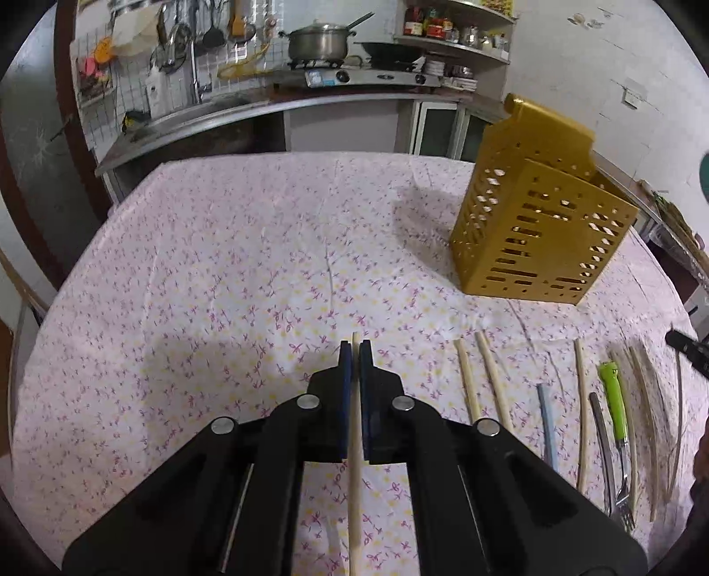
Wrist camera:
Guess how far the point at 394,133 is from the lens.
Approx. 44.0 inches

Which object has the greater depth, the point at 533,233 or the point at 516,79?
The point at 516,79

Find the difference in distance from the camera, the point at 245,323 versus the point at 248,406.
Approx. 1.6 inches

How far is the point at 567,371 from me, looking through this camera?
Approx. 6.9 inches

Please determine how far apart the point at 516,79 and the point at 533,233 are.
Approx. 72.0 inches

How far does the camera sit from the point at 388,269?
Approx. 9.3 inches

